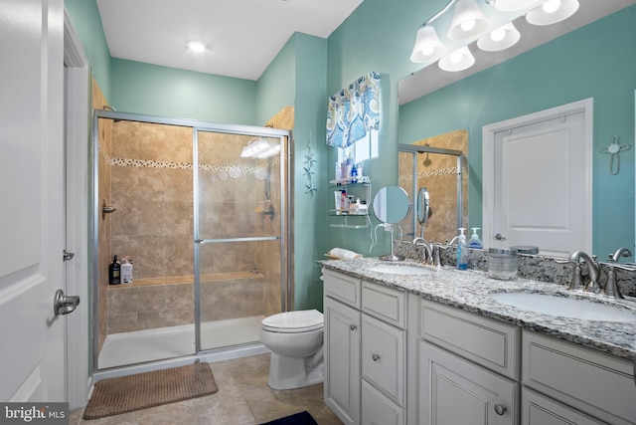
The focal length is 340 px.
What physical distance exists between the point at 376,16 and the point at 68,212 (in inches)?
94.7

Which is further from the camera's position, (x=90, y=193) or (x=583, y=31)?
(x=90, y=193)

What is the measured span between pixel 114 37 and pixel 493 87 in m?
3.14

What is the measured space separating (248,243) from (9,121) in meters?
2.46

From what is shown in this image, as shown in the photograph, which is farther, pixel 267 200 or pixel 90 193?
pixel 267 200

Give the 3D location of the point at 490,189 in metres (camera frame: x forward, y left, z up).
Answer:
(1.65, -0.82, 0.11)

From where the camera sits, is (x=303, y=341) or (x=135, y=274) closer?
(x=303, y=341)

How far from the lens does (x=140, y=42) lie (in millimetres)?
3139

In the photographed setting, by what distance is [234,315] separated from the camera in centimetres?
297

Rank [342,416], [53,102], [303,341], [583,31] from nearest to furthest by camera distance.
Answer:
[53,102] < [583,31] < [342,416] < [303,341]

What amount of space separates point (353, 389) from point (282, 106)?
249 cm

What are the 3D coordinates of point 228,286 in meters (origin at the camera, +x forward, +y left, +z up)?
(2.96, 0.77, -0.63)

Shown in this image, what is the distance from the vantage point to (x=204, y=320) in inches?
112

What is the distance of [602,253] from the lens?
4.08 feet

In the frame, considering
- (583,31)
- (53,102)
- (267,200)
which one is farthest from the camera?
(267,200)

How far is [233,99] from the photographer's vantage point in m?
3.94

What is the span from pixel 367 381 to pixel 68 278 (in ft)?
6.12

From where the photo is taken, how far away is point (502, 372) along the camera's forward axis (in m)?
1.01

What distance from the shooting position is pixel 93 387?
7.68ft

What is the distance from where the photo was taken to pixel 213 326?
2.88m

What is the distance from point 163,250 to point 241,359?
5.04 ft

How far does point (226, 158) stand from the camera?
2.91 meters

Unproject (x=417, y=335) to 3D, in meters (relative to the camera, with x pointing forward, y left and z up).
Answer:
(1.34, -0.39, -0.48)
